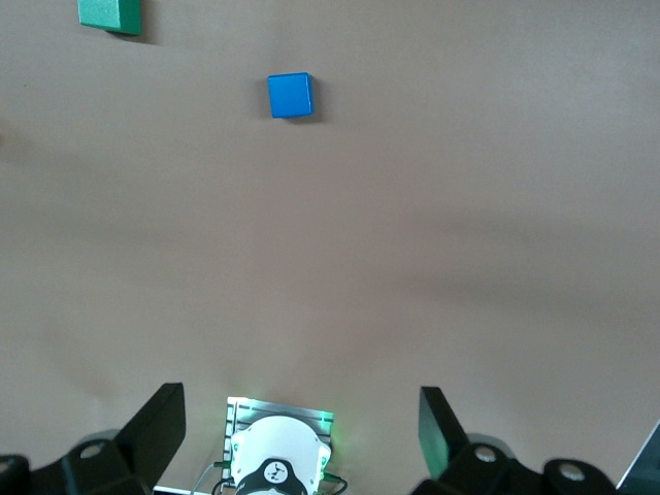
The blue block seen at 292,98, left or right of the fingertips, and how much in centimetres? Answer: About 3.6 cm to the left, I think.
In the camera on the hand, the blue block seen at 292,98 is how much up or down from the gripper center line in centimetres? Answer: Offset is 20.7 cm up.
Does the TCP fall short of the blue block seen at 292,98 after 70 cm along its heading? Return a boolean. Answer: false
